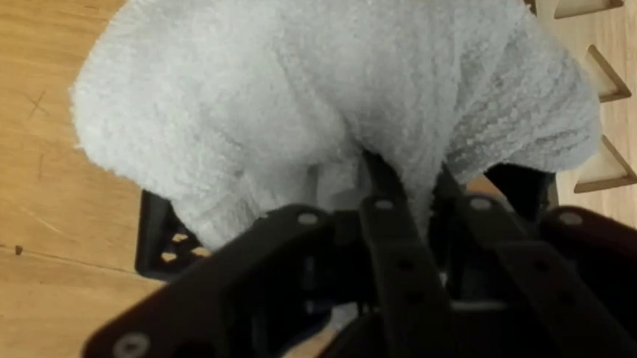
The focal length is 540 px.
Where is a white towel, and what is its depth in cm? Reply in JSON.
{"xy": [295, 50], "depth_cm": 15.3}
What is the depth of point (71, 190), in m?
0.32
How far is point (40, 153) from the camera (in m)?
0.32
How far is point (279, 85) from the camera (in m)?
0.16
